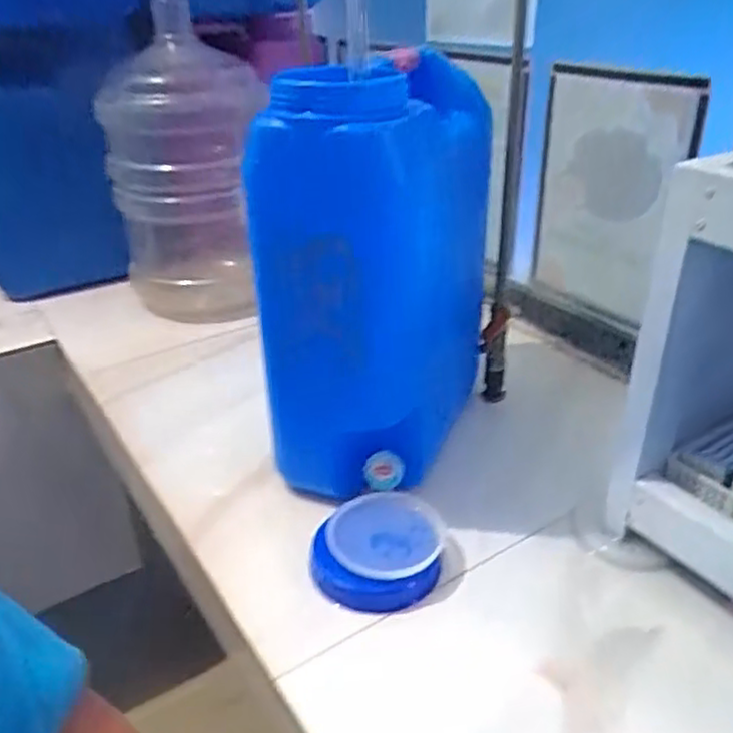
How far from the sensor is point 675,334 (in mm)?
586

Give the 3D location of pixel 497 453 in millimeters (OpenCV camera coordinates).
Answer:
(178, 118, 953)

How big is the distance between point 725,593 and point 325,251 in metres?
0.444

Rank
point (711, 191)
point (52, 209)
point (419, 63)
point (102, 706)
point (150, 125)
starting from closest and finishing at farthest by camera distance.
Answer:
point (102, 706) < point (711, 191) < point (419, 63) < point (150, 125) < point (52, 209)

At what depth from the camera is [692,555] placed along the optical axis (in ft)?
1.994

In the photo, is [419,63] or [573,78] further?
[573,78]

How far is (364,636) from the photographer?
59.5 cm

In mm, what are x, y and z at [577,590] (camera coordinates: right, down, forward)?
(186, 198, 618)

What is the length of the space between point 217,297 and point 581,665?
32.97 inches

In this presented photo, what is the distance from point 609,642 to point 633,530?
4.23 inches

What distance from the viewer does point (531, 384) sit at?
974 mm

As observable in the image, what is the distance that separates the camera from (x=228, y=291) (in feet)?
3.881

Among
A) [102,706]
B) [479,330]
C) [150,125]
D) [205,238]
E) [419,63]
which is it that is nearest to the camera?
[102,706]

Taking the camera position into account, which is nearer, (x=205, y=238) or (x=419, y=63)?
(x=419, y=63)

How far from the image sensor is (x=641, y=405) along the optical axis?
0.604 metres

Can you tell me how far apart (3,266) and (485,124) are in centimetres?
107.9

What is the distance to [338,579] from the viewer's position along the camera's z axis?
0.624m

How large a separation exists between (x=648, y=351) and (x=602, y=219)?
1.163ft

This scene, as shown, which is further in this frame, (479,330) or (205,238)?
(205,238)

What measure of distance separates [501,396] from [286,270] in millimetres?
420

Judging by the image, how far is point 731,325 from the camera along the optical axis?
0.622 m

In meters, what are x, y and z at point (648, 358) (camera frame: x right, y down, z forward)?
(0.237, -0.006, 0.587)

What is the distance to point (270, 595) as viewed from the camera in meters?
0.857
